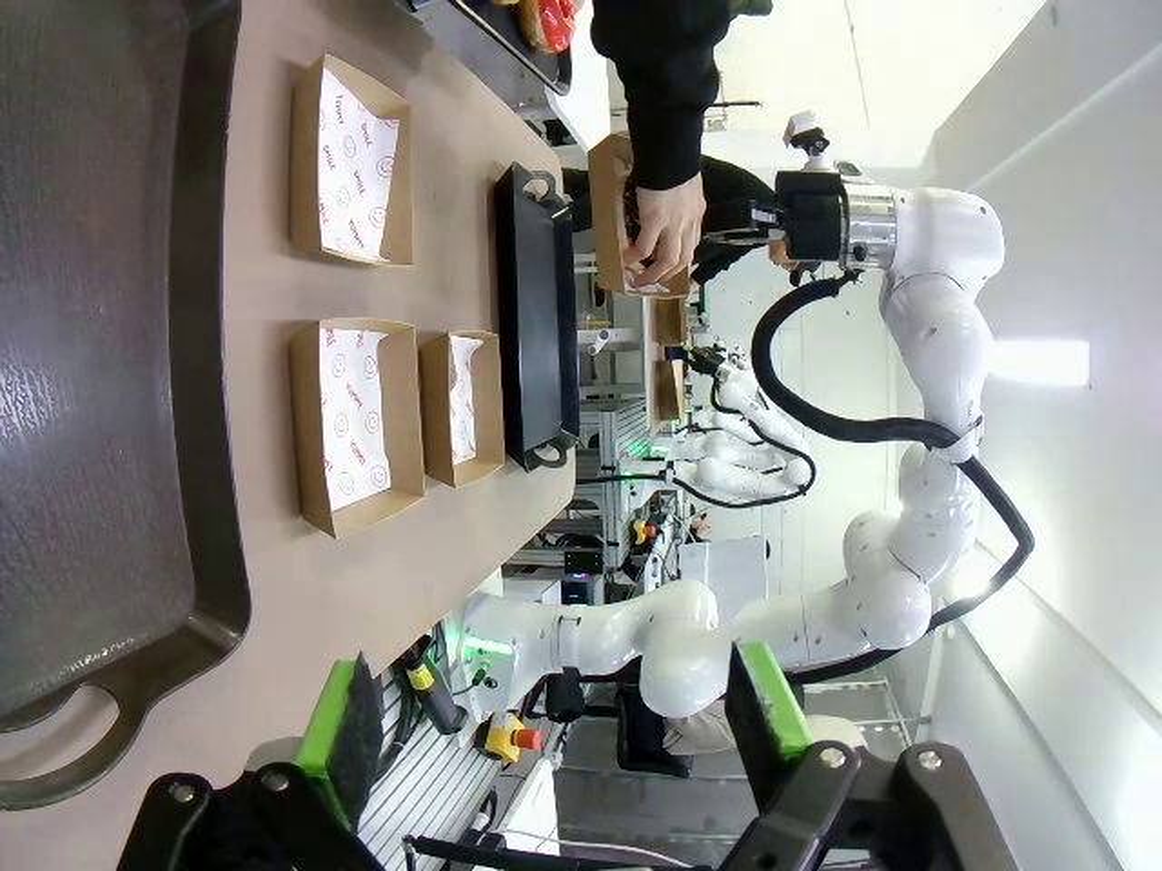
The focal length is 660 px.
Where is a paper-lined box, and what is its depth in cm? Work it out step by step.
Location: (474, 367)
Edge pixels: (458, 333), (466, 483)
Apparent span = √((466 - 458)² + (483 - 333)²) = 150 px
Real span ≈ 15.1 cm
Depth = focal length · real span / apparent span = 660 · 15.1 / 150 = 66.4 cm
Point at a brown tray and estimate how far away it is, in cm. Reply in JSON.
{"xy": [122, 570], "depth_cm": 26.9}
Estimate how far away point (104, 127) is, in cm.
23.9
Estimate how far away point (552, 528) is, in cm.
268.4
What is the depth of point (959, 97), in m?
3.138
